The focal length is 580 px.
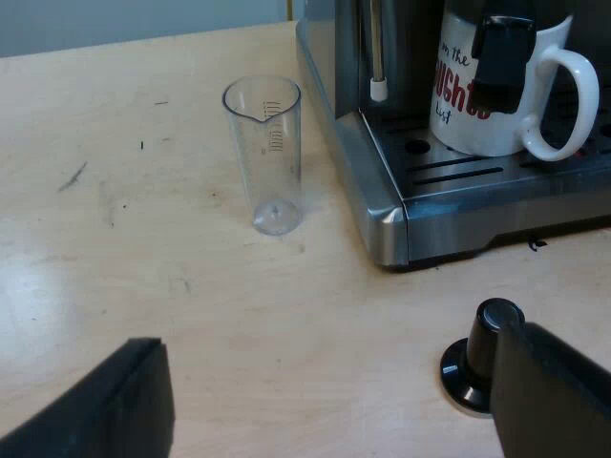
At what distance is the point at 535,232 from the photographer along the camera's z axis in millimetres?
443

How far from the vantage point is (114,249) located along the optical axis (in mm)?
445

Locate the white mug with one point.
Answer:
(468, 129)

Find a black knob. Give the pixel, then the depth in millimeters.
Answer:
(482, 357), 320 millimeters

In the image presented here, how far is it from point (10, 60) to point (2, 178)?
0.22 m

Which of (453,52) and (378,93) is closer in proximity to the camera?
(453,52)

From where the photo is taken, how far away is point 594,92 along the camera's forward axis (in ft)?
1.15

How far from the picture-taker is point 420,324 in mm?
389

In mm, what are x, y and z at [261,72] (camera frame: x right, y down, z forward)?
(-55, -181, 616)

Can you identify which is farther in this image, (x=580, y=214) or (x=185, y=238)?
(x=185, y=238)

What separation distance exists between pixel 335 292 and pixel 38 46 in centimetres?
63.7

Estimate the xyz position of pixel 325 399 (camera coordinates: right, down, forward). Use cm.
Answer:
(0.7, 9.5, 35.4)

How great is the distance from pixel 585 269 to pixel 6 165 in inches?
19.24

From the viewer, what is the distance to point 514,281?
412mm

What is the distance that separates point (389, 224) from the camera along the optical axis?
1.269 feet

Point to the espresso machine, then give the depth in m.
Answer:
(382, 205), 0.393 m

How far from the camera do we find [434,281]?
41.5 centimetres

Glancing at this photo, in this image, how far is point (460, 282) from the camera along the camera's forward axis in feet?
1.35

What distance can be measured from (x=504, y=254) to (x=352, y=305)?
0.403 feet

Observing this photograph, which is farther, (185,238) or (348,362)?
(185,238)

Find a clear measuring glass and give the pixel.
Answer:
(265, 154)
